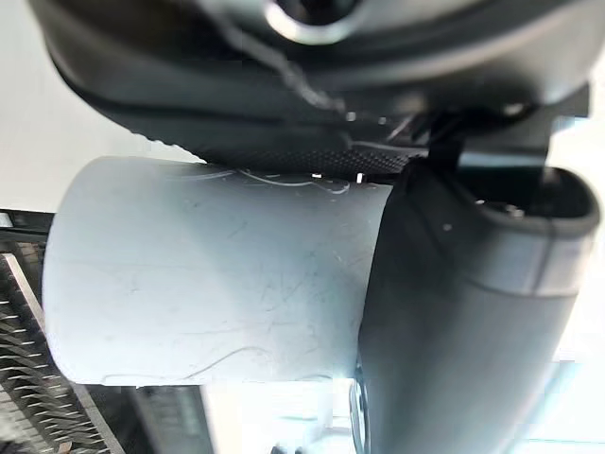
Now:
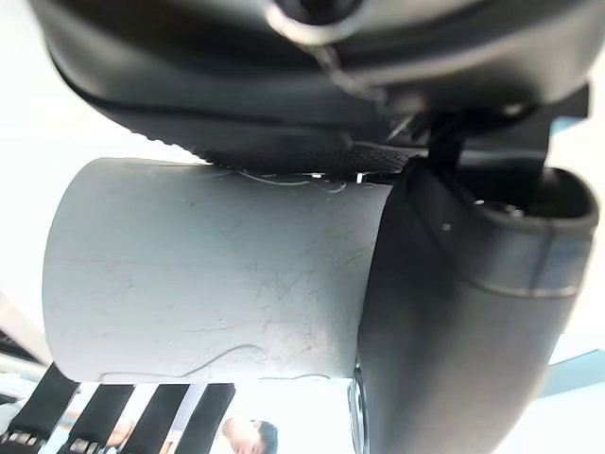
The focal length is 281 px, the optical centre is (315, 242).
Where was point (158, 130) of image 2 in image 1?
on the gripper
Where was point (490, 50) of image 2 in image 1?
on the gripper
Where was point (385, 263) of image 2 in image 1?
on the gripper
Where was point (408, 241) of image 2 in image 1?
on the gripper
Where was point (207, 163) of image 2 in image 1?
on the gripper
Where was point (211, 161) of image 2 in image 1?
on the gripper
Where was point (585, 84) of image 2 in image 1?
on the gripper
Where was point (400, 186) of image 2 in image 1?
on the gripper
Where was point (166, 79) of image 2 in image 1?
on the gripper
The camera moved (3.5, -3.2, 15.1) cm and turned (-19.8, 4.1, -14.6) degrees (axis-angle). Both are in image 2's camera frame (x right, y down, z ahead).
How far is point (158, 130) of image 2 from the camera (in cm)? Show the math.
Match in image 1: it moves with the camera, so can't triangulate
Estimated depth ≈ 6.0 cm
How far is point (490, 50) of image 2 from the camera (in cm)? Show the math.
Match in image 1: it moves with the camera, so can't triangulate
Estimated depth ≈ 3.9 cm
